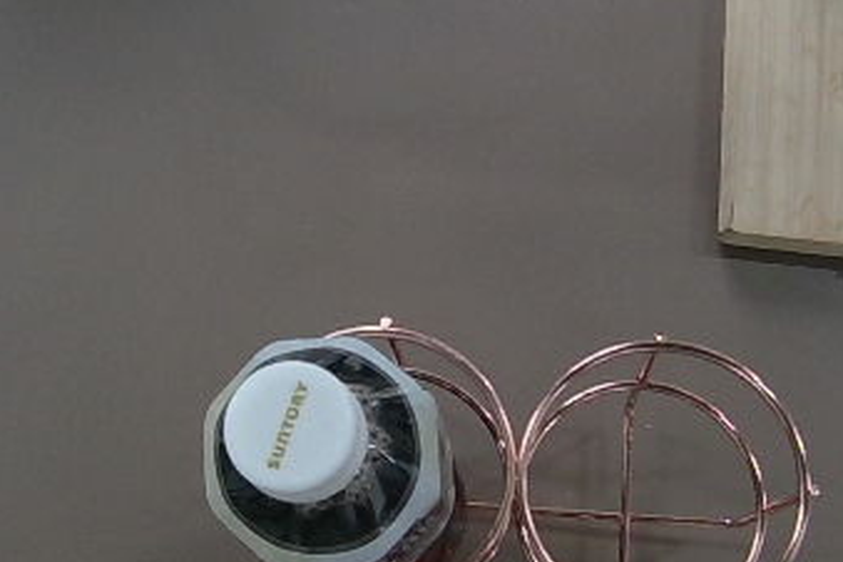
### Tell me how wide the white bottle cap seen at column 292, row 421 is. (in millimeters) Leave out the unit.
33

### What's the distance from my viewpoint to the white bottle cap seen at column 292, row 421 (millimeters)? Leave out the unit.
262

